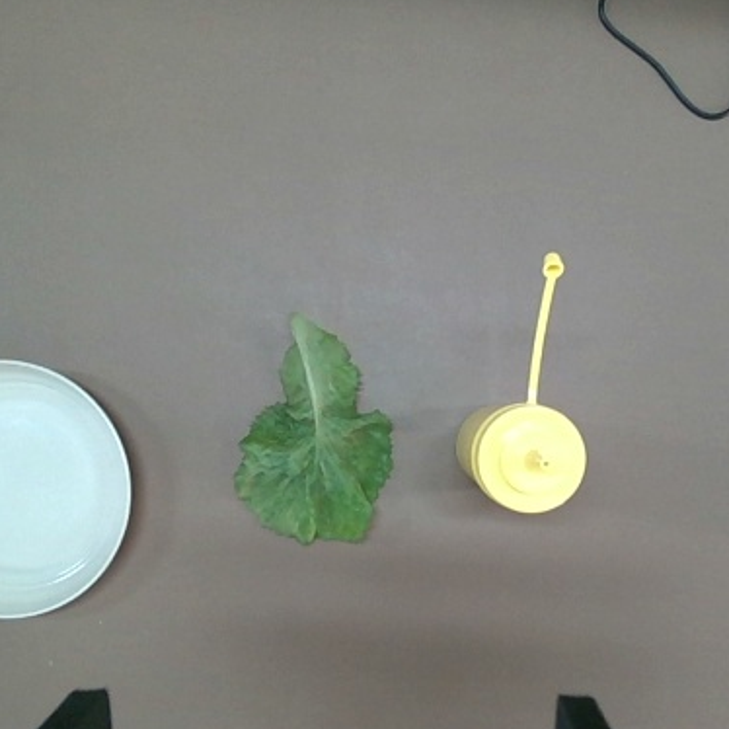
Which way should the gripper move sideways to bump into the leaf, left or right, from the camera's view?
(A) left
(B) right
(A) left
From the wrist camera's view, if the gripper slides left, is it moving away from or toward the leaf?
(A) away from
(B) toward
(B) toward
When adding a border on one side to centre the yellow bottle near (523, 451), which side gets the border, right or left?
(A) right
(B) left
(A) right
